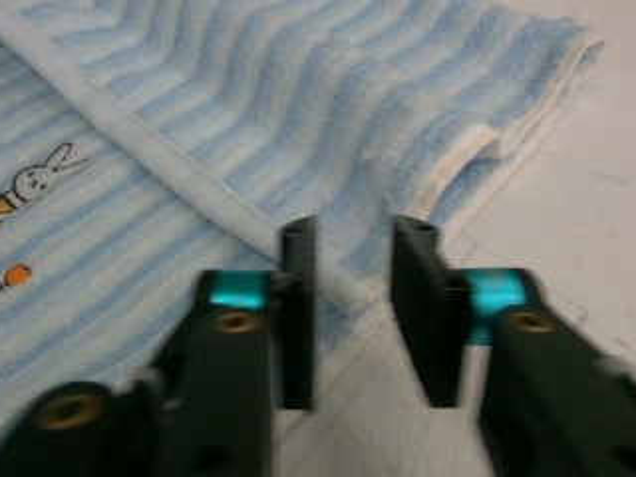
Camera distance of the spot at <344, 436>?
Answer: 0.117 m.
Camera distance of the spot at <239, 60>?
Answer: 0.193 m.
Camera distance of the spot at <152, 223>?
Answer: 0.154 m.
